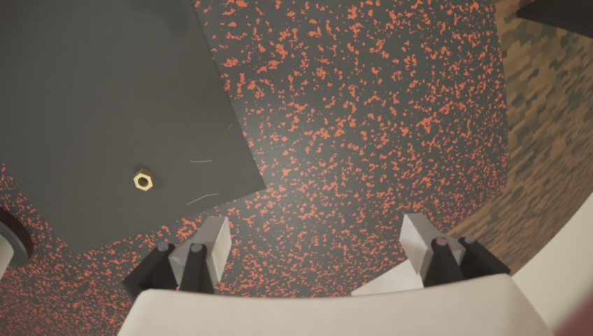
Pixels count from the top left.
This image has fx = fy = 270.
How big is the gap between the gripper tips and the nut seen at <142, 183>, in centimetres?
17.5 centimetres.
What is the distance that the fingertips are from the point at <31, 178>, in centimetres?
I estimate 28.8 centimetres.
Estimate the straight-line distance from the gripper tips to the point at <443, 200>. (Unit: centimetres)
About 28.2 centimetres straight-line.
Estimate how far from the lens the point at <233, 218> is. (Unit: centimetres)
Depth: 27.0 centimetres.
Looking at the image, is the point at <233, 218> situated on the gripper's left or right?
The point at <233, 218>? left.
